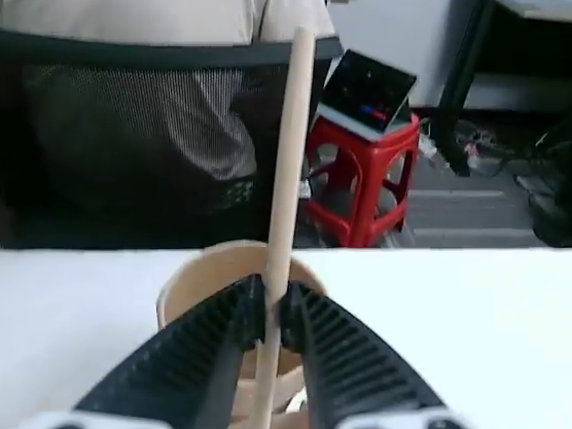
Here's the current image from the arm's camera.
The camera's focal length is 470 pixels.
Determine whether pixel (x=163, y=90) is positioned at a distance of less than 100cm from the camera. Answer yes or no. Yes
Give the 3D distance separating pixel (x=505, y=40) and pixel (x=72, y=313). No need to be exact. ~198cm
What's the z-distance of pixel (x=553, y=215) from the camera? No need to be exact. ~167cm
How far away from the viewer does pixel (x=285, y=246) sit? No need to be exact. ~13cm
